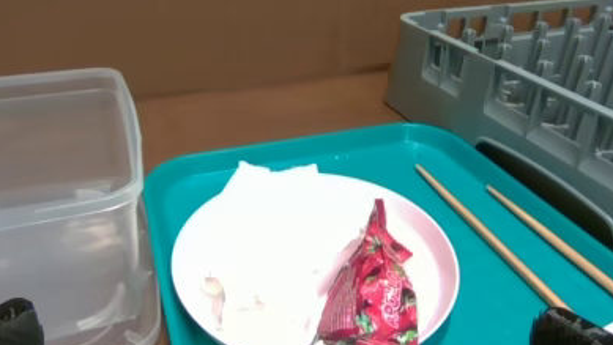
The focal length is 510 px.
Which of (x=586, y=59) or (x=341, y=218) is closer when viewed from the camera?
(x=341, y=218)

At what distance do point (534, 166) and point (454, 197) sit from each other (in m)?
0.070

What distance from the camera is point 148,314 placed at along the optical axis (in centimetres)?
31.0

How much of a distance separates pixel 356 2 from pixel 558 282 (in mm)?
422

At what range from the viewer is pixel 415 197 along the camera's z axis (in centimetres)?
43.7

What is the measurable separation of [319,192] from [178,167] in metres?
0.127

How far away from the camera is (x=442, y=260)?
0.351 m

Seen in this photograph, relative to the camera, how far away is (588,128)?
383 mm

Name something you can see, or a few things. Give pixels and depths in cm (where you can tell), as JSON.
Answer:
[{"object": "wrapper", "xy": [369, 295], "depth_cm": 28.1}, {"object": "teal tray", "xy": [523, 333]}, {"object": "plate", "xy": [254, 287], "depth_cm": 33.5}]

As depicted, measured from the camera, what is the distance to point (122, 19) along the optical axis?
1.792 ft

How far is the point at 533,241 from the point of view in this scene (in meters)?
0.394

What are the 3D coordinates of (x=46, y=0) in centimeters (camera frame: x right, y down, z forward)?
(-26.9, -17.8, 51.0)

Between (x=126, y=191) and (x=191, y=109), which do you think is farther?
(x=191, y=109)

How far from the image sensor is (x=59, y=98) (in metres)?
0.378

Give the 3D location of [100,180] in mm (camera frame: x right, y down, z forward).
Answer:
(-173, 7, 424)

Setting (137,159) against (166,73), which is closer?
(137,159)

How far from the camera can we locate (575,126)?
0.398 metres

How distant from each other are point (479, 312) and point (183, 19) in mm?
433
